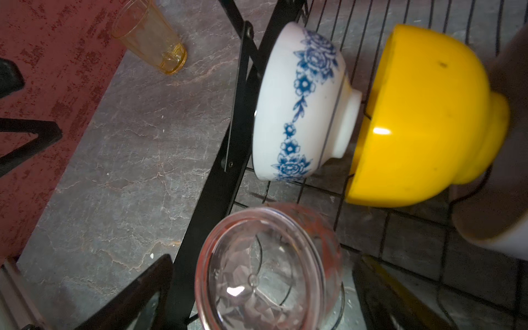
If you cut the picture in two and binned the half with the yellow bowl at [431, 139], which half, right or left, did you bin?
right
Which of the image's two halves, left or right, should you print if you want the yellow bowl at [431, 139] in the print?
right
